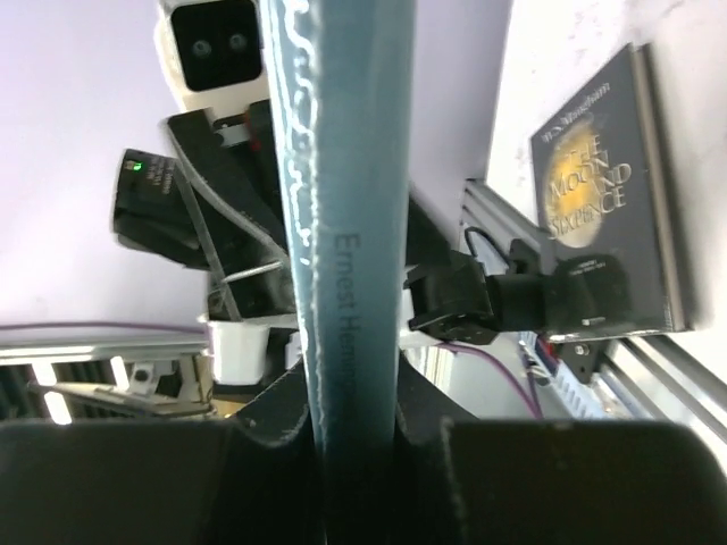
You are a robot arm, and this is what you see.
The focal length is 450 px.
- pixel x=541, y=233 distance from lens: 0.45 m
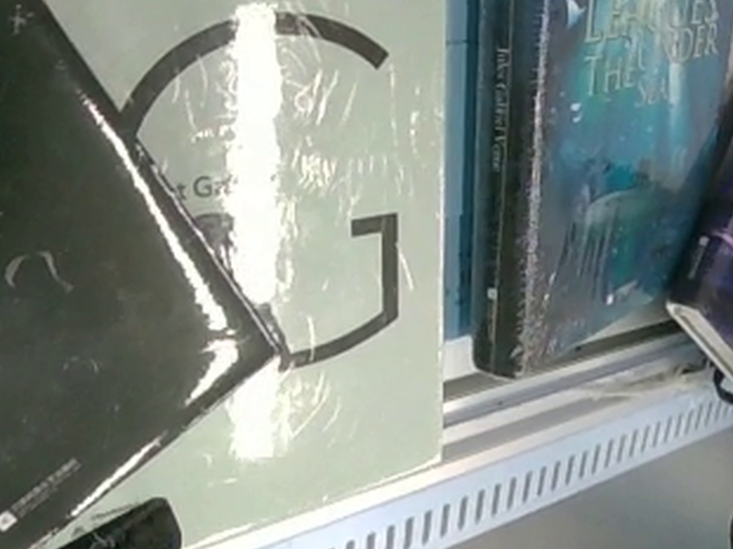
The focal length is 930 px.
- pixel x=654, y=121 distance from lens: 0.37 m
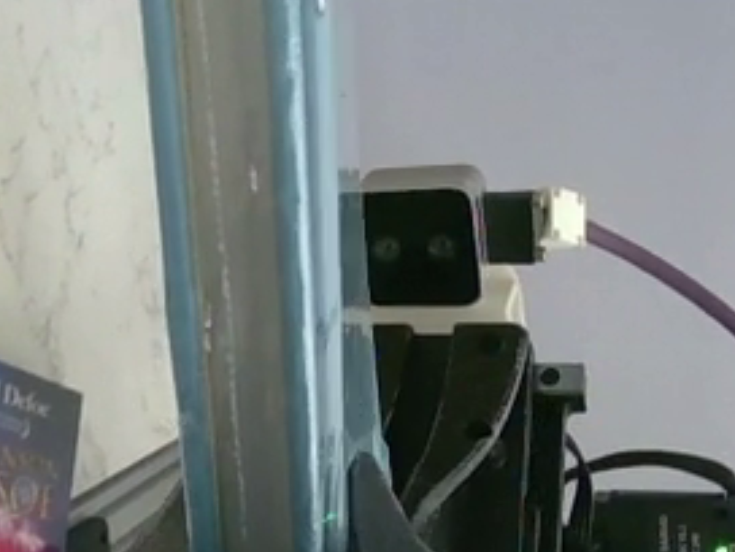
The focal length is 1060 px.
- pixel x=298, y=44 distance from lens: 0.08 m
